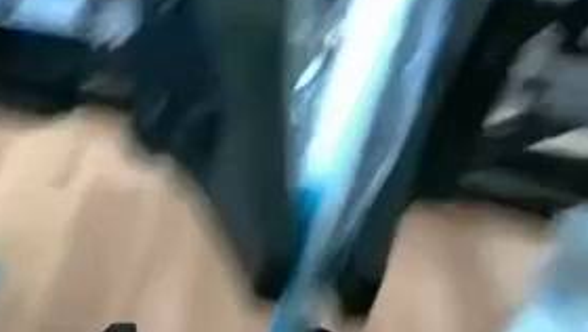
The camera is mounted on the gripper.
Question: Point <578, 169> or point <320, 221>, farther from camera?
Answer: point <578, 169>

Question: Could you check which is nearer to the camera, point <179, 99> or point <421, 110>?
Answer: point <421, 110>

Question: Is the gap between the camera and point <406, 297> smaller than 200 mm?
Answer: no

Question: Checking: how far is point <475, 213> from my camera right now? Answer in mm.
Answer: 588

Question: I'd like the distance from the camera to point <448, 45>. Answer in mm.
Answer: 140

